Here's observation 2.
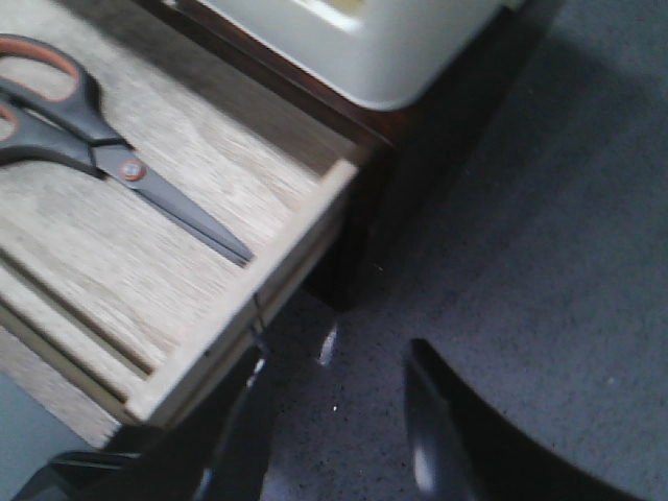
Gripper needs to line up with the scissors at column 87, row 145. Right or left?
Left
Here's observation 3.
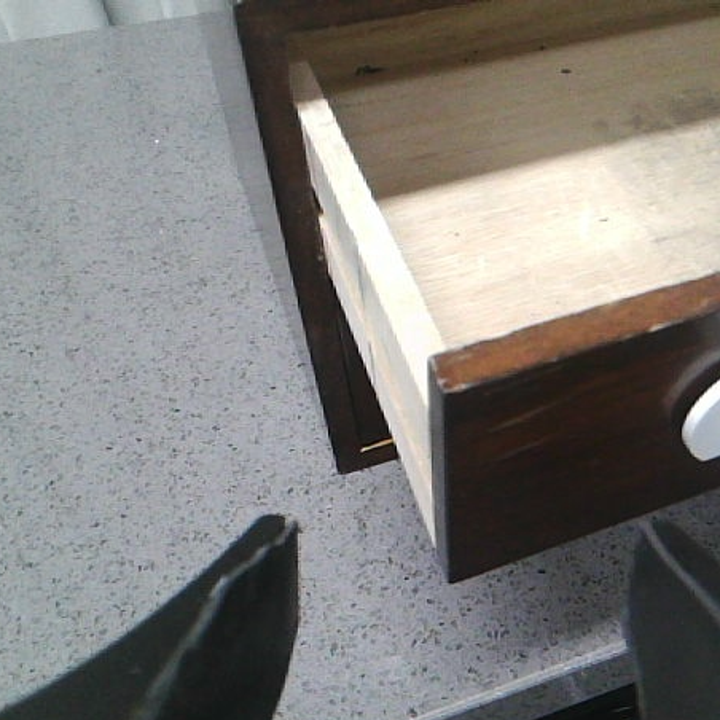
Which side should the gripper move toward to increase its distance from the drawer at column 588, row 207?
Left
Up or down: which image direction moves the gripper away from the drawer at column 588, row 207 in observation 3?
Down
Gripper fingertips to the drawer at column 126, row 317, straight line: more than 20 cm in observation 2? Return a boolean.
False
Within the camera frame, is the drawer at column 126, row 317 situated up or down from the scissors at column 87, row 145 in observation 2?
Down
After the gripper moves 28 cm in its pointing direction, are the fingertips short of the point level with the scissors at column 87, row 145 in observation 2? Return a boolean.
False
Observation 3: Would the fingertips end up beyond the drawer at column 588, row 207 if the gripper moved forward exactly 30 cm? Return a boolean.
True
